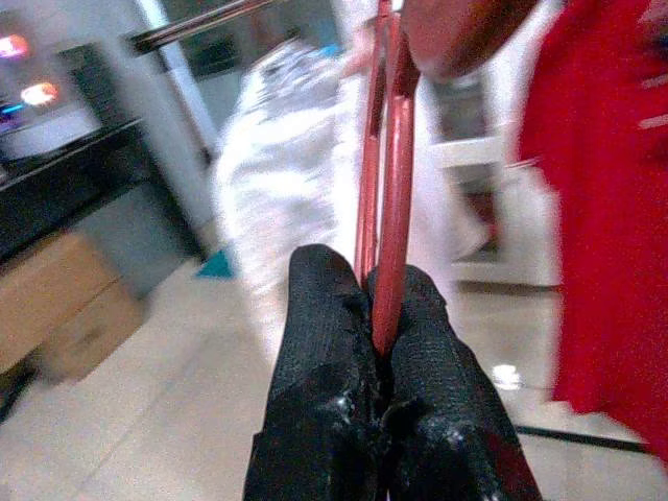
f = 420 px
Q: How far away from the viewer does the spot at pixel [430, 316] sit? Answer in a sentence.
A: From the viewpoint of this photo, the spot at pixel [430, 316] is 7.0 cm away.
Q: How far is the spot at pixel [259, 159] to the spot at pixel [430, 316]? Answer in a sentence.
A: Taking depth into account, the spot at pixel [259, 159] and the spot at pixel [430, 316] are 45.4 cm apart.
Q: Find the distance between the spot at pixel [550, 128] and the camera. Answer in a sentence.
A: Along the camera's viewing axis, the spot at pixel [550, 128] is 52.6 cm out.
